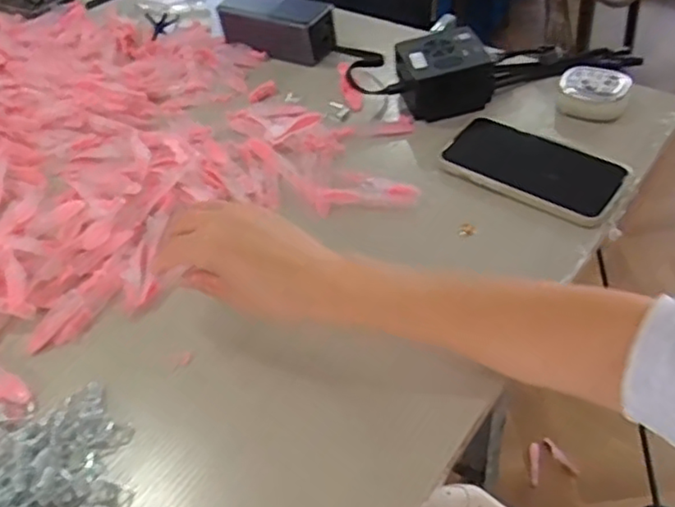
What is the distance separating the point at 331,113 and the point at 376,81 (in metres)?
0.058

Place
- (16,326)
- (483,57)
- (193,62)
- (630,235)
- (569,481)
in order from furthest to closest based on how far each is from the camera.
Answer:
(630,235), (569,481), (193,62), (483,57), (16,326)

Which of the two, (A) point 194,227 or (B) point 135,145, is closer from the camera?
(A) point 194,227

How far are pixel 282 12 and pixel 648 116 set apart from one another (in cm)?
37.2

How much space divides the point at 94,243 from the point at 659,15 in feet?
6.656

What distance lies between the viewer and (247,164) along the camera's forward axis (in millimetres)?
574

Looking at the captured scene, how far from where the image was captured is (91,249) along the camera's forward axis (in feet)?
1.691

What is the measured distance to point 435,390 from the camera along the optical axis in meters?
0.424

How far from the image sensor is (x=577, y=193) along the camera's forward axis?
0.497 metres

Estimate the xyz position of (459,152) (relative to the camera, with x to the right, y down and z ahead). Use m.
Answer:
(0.104, -0.086, 0.544)

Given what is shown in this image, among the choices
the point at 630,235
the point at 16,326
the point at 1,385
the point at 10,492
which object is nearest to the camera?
the point at 10,492

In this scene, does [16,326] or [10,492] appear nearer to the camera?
[10,492]

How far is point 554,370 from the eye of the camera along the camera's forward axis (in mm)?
376

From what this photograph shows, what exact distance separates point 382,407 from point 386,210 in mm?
167

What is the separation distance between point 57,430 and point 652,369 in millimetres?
360

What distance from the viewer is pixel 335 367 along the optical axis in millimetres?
434

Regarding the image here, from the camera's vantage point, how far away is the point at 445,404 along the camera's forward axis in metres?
0.420

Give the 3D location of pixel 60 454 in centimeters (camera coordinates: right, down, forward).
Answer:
(-17.4, 12.6, 40.7)

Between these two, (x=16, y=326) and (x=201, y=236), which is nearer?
(x=201, y=236)

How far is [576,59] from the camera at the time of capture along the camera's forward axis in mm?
603

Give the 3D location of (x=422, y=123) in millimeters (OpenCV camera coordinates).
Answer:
(78, -120, 590)

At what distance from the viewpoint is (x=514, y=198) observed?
1.666ft

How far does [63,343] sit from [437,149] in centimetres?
33.6
